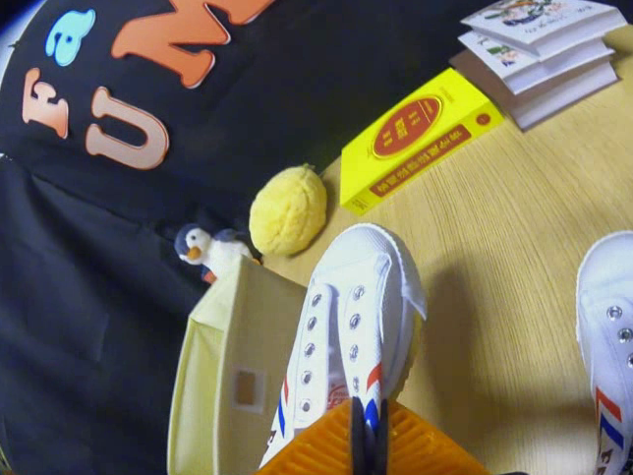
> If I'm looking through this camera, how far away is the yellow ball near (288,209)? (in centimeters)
About 52.7 cm.
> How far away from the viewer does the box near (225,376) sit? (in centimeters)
About 20.7 cm.
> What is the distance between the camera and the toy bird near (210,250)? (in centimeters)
About 74.7 cm.
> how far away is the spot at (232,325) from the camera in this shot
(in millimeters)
About 237 mm.
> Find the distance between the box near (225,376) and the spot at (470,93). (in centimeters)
About 45.0 cm.
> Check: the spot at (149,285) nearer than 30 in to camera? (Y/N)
N.
